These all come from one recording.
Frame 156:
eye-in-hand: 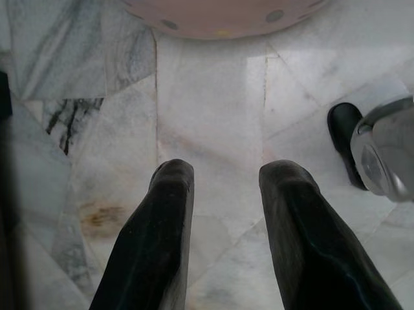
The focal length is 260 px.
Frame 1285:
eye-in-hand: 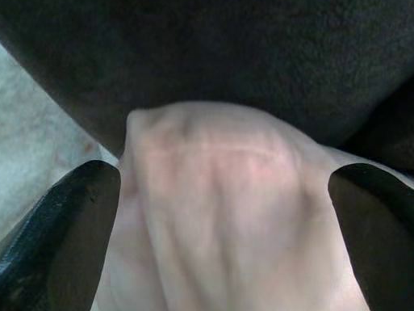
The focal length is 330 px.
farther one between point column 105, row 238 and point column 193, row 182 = Point column 193, row 182
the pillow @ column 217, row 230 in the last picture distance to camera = 11 centimeters
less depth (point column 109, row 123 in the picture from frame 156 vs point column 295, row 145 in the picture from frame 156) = Point column 295, row 145 in the picture from frame 156
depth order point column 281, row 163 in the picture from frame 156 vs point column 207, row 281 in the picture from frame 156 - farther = Point column 207, row 281 in the picture from frame 156
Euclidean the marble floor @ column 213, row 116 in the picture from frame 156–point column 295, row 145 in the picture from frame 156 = 20 centimeters
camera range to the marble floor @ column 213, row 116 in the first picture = 64 centimeters
